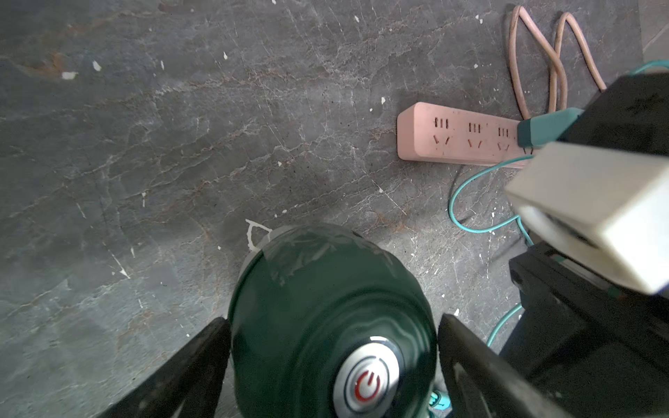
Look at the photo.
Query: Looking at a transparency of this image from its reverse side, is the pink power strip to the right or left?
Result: left
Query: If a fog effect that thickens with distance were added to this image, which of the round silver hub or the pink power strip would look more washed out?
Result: the pink power strip
